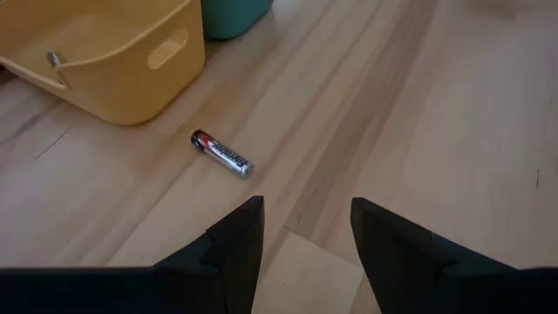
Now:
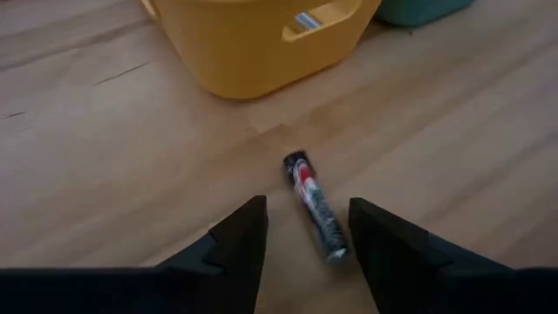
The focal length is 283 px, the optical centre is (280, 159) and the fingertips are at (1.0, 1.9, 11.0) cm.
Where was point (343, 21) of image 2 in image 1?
[184, 47]
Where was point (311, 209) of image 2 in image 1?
[219, 156]
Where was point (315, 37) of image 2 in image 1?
[171, 61]
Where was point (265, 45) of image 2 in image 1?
[142, 76]
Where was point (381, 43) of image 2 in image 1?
[224, 52]
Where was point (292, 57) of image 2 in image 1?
[164, 78]
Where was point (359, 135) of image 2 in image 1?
[232, 109]
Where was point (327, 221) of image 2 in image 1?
[230, 156]
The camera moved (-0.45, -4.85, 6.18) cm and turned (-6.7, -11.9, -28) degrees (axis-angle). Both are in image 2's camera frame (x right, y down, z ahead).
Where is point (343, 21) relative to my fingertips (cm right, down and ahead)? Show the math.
Match in image 1: (184, 47)
Lens distortion: small
With the camera's turn undone = (184, 47) rotated by (6.7, 11.9, 28) degrees = (313, -8)
Parallax in x = 313 - 343 = -30 px
Pixels from centre = 313 - 280 = 33 px
Depth = (focal length * move right - pixels from centre * move ahead) / parallax = (283 * (-0.45) - 33 * 6.18) / (-30) = (-127.35 - 203.94) / (-30) = -331.29 / (-30) = 11.0 cm
Right of the camera = (x - centre x) * depth / focal length = (343 - 280) * 11.0 / 283 = 2.4 cm
Down from the camera = (y - centre y) * depth / focal length = (21 - 159) * 11.0 / 283 = -5.4 cm
From the fingertips = (right, down, depth) - fingertips = (2.4, -5.4, 11.0) - (1.0, 1.9, 11.0) = (1.4, -7.3, 0.0) cm
Between the fingers? no
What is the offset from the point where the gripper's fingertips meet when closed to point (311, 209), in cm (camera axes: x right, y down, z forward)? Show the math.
Match in image 1: (219, 156)
Lens distortion: small
With the camera's turn undone = (219, 156) rotated by (6.7, 11.9, 28) degrees = (292, 110)
Parallax in y = 110 - 209 = -99 px
Pixels from centre = 110 - 159 = -49 px
Depth = (focal length * move down - pixels from centre * move ahead) / parallax = (283 * (-4.85) - (-49) * 6.18) / (-99) = (-1372.55 - (-302.82)) / (-99) = -1069.73 / (-99) = 10.8 cm
Right of the camera = (x - centre x) * depth / focal length = (311 - 280) * 10.8 / 283 = 1.2 cm
Down from the camera = (y - centre y) * depth / focal length = (209 - 159) * 10.8 / 283 = 1.9 cm
From the fingertips = (right, down, depth) - fingertips = (1.2, 1.9, 10.8) - (1.0, 1.9, 11.0) = (0.2, 0.0, -0.2) cm
Between the fingers? yes
